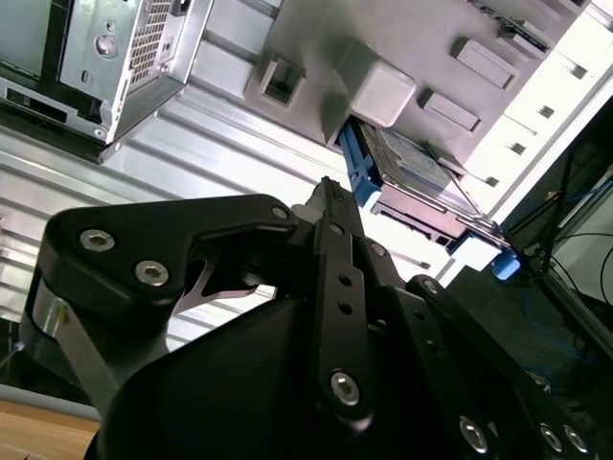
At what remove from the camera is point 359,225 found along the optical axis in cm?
13.6

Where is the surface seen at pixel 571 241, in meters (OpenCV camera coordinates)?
(0.894, 0.047, 1.261)

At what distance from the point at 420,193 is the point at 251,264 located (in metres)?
0.151

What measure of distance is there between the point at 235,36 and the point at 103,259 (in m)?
0.292

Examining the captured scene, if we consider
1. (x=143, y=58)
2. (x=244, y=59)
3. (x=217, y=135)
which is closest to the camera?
(x=143, y=58)

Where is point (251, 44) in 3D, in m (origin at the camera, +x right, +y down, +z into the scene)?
(-0.045, -0.154, 0.316)

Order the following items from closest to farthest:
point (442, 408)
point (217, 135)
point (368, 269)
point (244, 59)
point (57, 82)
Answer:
point (442, 408) → point (368, 269) → point (57, 82) → point (244, 59) → point (217, 135)

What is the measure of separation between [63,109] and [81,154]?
0.022 m

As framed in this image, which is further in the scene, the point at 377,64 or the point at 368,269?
the point at 377,64

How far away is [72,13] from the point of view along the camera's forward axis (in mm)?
157

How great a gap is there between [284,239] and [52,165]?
1.169 feet

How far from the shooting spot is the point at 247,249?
0.107 m

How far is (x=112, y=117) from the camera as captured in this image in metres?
0.181

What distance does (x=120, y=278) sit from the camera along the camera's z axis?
0.229ft

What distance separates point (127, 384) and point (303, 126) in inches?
12.46

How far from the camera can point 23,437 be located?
0.843 meters

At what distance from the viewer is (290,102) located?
11.73 inches

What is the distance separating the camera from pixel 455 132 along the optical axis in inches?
13.79

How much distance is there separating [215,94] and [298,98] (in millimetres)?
74

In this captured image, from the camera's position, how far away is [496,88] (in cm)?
33.0

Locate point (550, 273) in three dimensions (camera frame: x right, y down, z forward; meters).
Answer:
(0.744, 0.139, 1.140)

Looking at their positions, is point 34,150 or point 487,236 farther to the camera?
point 34,150

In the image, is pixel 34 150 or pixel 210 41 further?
pixel 34 150
